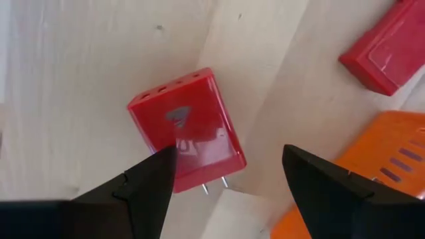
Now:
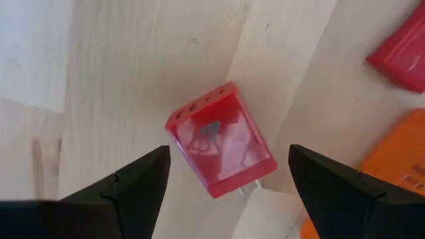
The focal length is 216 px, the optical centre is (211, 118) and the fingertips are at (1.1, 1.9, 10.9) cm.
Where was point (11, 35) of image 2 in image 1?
out of view
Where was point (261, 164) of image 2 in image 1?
[229, 160]
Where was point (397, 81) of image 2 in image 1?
[368, 83]
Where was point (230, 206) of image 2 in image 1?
[196, 205]
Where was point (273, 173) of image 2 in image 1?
[242, 173]
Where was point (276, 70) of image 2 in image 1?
[249, 63]
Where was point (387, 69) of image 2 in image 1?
[359, 69]
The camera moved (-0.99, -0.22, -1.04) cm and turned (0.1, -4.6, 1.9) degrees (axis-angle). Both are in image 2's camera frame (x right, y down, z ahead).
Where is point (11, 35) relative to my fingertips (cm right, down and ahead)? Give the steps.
Match in image 1: out of view, so can't triangulate
Estimated depth ≈ 12.0 cm
Right of the camera = (x − centre x) × depth ÷ focal length = (11 − 211) × 12.0 ÷ 216 = -11.1 cm
Down from the camera = (y − centre y) × depth ÷ focal length = (35 − 118) × 12.0 ÷ 216 = -4.6 cm
From the fingertips = (right, down, depth) − fingertips = (-11.1, -4.6, 12.0) − (1.1, 1.9, 10.9) = (-12.2, -6.5, 1.1) cm
Would the fingertips close on that exact spot? no
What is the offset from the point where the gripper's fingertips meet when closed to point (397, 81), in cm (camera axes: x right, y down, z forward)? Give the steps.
Match in image 1: (368, 83)
Lens distortion: small
Corrected for the turn = (368, 83) rotated by (-0.1, 4.6, -1.9) degrees = (395, 75)
Parallax in y = 75 − 81 = -6 px, too small to triangulate
Estimated depth ≈ 13.0 cm
Right of the camera = (x − centre x) × depth ÷ focal length = (397 − 211) × 13.0 ÷ 216 = 11.2 cm
Down from the camera = (y − centre y) × depth ÷ focal length = (81 − 118) × 13.0 ÷ 216 = -2.2 cm
From the fingertips = (right, down, depth) − fingertips = (11.2, -2.2, 13.0) − (1.1, 1.9, 10.9) = (10.1, -4.1, 2.1) cm
Would the fingertips close on that exact spot? no
